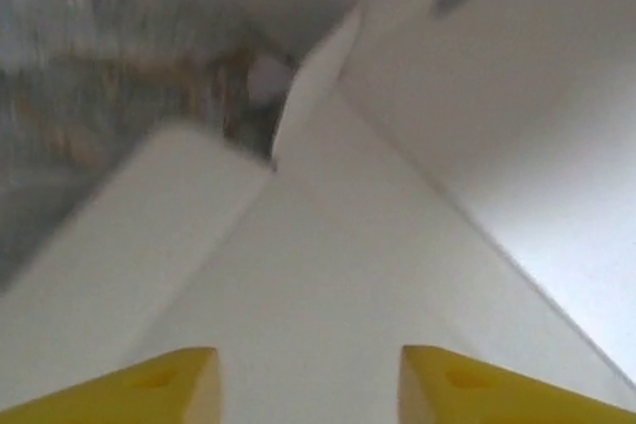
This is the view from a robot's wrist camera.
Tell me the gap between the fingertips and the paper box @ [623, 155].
about 5 inches
